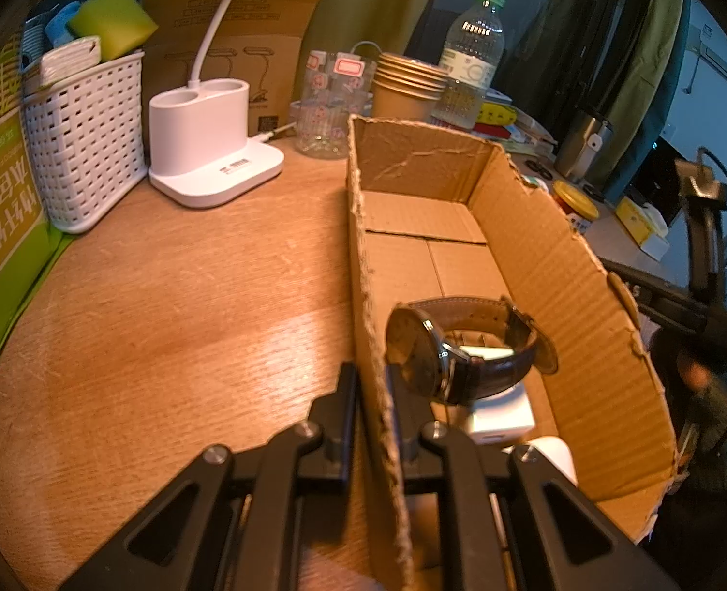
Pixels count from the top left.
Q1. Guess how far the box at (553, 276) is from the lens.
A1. ~0.153 meters

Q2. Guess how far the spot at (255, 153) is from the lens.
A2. ~0.225 meters

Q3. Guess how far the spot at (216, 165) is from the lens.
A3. ~0.201 meters

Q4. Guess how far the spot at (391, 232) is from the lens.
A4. ~0.205 meters

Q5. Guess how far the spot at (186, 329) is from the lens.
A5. ~0.128 meters

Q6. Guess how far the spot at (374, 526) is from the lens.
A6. ~0.090 meters

